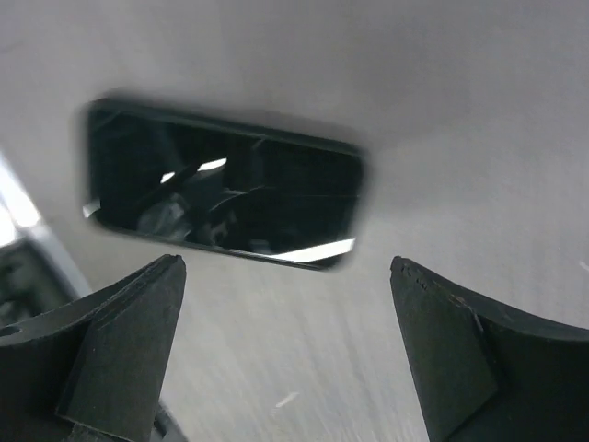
> Find the depth of pixel (136, 213). Give it in mm.
It's 204 mm away.
> Find the depth of pixel (190, 416). Give it in mm.
It's 292 mm away.
> Find the depth of pixel (521, 198). Give it in mm.
It's 198 mm away.
> Find the depth of pixel (284, 23). Give it in mm.
It's 165 mm away.
